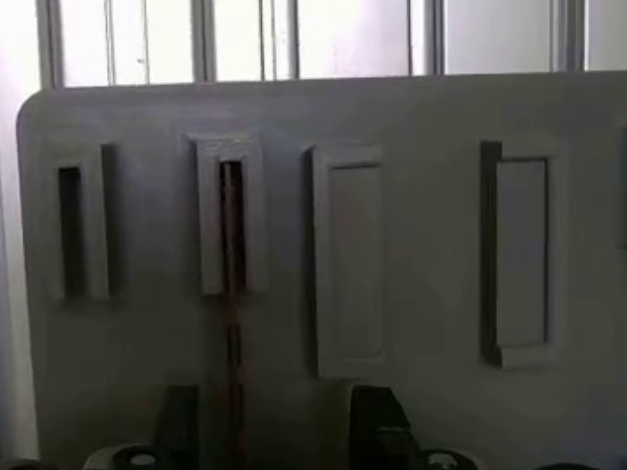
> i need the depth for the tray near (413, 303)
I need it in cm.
18.8
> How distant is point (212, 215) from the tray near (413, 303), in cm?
6.1
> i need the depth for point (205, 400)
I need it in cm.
18.1
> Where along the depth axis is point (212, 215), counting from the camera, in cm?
15.8
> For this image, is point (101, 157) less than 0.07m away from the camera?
No
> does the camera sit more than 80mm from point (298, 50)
Yes
